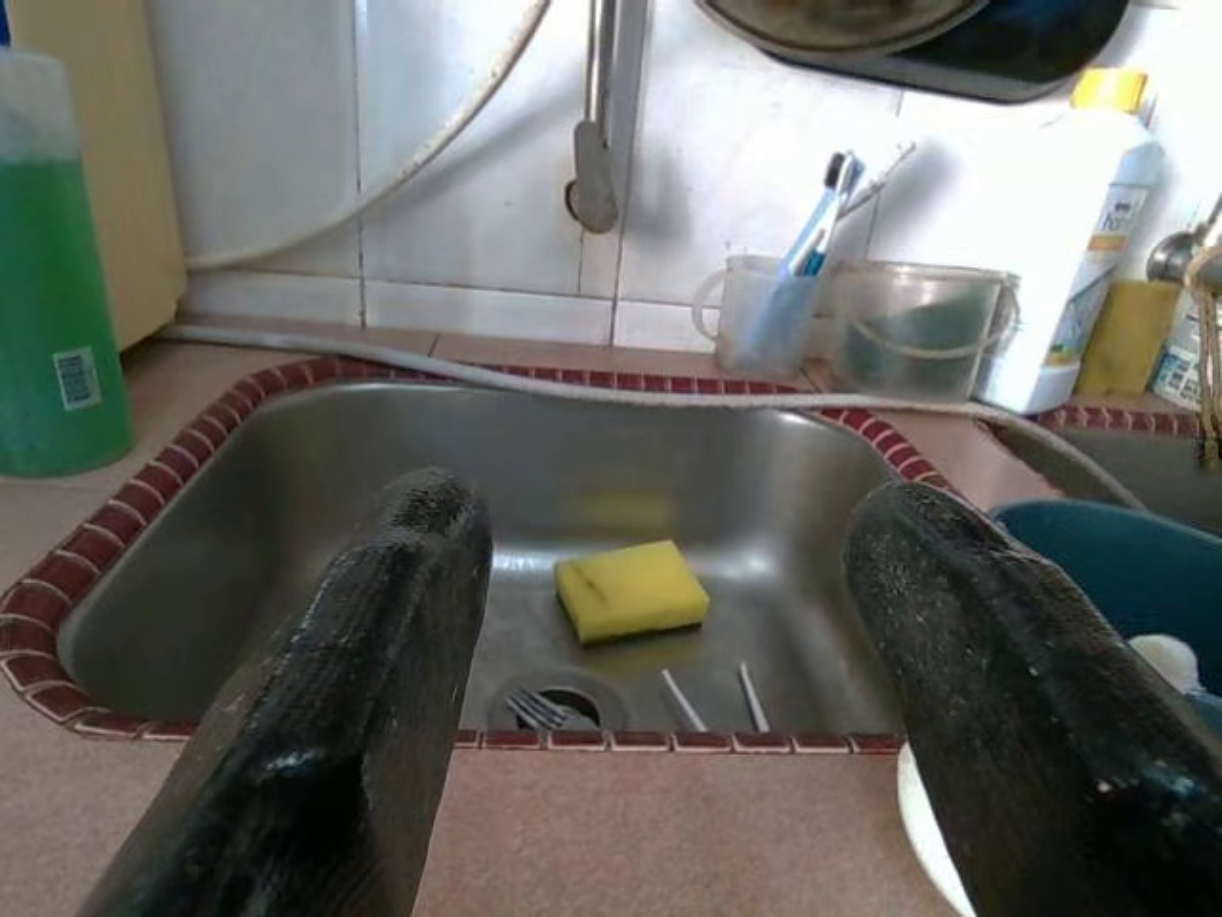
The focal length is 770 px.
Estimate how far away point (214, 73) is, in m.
0.507
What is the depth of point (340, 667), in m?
0.061
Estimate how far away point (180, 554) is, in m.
0.360
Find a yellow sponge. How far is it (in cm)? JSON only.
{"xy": [631, 591], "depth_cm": 53.9}
